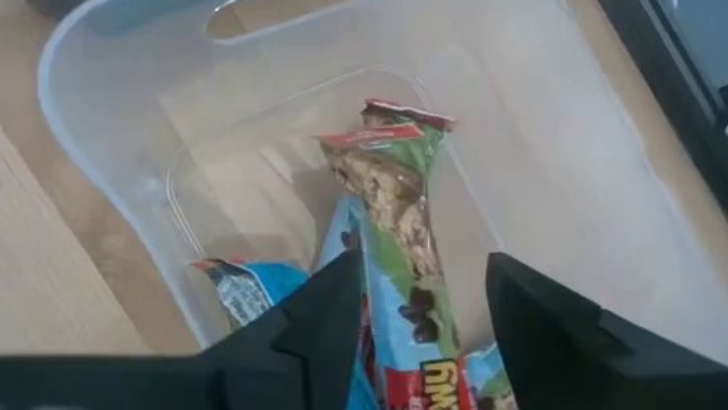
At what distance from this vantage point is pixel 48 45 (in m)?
0.158

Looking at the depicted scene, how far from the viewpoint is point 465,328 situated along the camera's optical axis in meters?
0.186

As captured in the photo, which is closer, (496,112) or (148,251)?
(148,251)

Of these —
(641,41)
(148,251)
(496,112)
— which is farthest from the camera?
(641,41)

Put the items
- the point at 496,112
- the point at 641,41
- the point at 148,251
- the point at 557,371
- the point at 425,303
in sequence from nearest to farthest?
the point at 557,371
the point at 425,303
the point at 148,251
the point at 496,112
the point at 641,41

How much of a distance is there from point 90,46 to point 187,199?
68 millimetres

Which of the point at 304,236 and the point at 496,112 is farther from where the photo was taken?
the point at 496,112

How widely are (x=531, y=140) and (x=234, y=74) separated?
147 mm

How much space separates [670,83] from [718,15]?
0.237 ft

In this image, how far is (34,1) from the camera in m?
0.159

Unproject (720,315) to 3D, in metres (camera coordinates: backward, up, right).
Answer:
(-0.233, -0.063, 0.205)

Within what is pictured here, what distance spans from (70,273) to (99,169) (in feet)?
0.123

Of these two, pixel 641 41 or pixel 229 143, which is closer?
pixel 229 143

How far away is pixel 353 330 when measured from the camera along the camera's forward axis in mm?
95

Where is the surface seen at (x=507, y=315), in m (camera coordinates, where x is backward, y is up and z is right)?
(-0.089, -0.023, 0.031)

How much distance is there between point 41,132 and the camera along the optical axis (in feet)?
0.501

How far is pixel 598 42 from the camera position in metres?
0.243

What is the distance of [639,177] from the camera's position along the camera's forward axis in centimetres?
23.4

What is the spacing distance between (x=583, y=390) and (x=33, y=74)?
0.192 meters

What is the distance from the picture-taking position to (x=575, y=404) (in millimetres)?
65

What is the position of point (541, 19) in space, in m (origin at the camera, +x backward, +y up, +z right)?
(-0.234, 0.104, 0.100)

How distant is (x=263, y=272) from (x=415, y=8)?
6.02 inches

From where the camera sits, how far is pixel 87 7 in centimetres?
15.9
